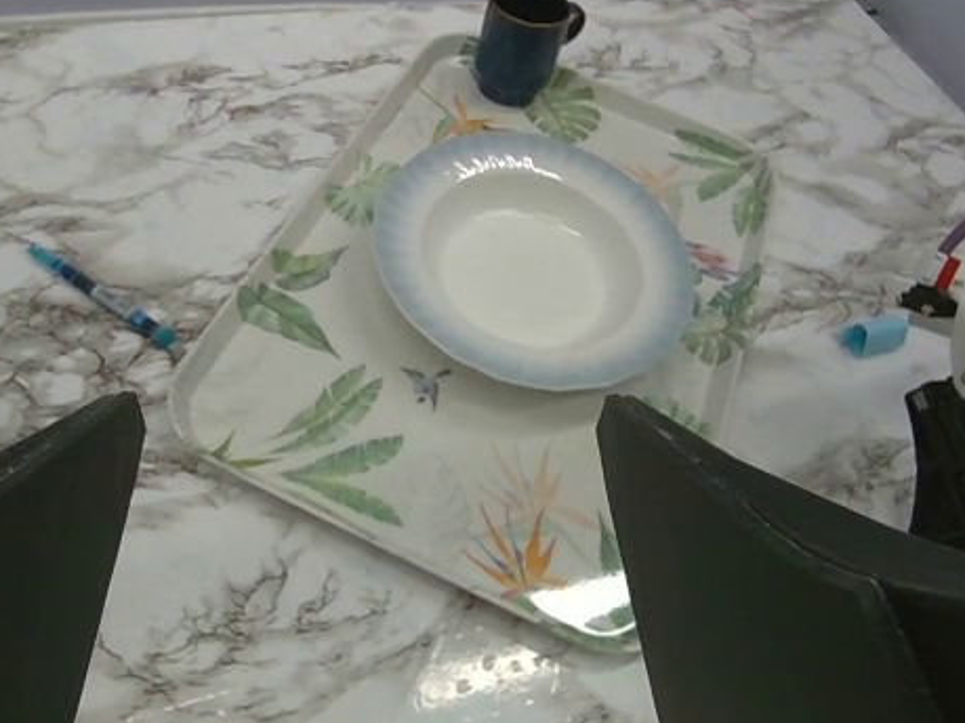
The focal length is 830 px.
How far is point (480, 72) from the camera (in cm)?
66.0
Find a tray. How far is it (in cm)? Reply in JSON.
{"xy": [308, 394], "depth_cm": 48.9}
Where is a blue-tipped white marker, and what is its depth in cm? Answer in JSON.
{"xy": [55, 263], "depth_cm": 51.9}
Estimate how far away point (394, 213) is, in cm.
52.7
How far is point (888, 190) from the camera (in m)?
0.688
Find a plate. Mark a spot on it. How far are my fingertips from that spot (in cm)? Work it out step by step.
Where the fingertips would meet: pixel (369, 418), depth ≈ 14.9 cm
Plate: pixel (528, 257), depth ≈ 55.8 cm
Ahead = object depth - fingertip depth = 55.8 - 14.9 = 40.9 cm
Right of the fingertips ≈ 9.0 cm
Down from the fingertips ≈ -5.8 cm
Straight-line distance = sqrt(ahead^2 + right^2 + down^2) = sqrt(40.9^2 + 9.0^2 + (-5.8)^2) = 42.3 cm
